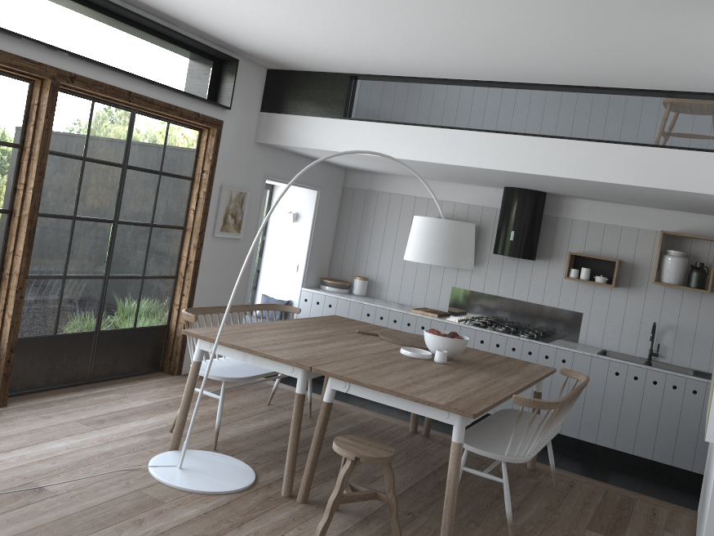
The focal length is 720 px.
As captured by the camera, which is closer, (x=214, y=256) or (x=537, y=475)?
(x=537, y=475)

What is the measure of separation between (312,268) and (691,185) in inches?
163

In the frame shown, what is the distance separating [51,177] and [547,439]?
3.68 meters

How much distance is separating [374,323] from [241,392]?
1.92 metres

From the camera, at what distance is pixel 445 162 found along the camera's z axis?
230 inches

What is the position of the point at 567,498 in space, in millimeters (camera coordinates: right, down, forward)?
(1394, 1514, 4983)

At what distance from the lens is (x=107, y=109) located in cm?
517

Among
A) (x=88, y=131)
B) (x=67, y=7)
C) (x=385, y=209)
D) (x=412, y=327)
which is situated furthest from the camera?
(x=385, y=209)

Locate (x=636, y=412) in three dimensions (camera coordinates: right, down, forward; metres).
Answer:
(2.41, 1.23, 6.47)

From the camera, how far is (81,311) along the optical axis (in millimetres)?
5339

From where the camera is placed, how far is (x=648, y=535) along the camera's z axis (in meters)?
4.57

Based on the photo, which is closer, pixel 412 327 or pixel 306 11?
pixel 306 11

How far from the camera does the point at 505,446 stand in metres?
4.23

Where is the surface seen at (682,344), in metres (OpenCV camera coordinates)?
(2.98, 0.69, 6.84)

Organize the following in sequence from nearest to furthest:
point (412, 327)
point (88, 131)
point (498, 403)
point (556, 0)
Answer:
point (556, 0) < point (498, 403) < point (88, 131) < point (412, 327)

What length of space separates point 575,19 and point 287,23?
195 centimetres

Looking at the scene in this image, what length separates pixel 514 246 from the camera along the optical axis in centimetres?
709

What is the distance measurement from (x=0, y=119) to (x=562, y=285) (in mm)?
5298

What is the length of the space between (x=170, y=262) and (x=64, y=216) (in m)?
1.27

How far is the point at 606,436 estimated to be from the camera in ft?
21.6

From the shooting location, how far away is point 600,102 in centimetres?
540

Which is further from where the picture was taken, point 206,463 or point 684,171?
point 684,171

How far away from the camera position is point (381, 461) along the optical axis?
3.67 metres
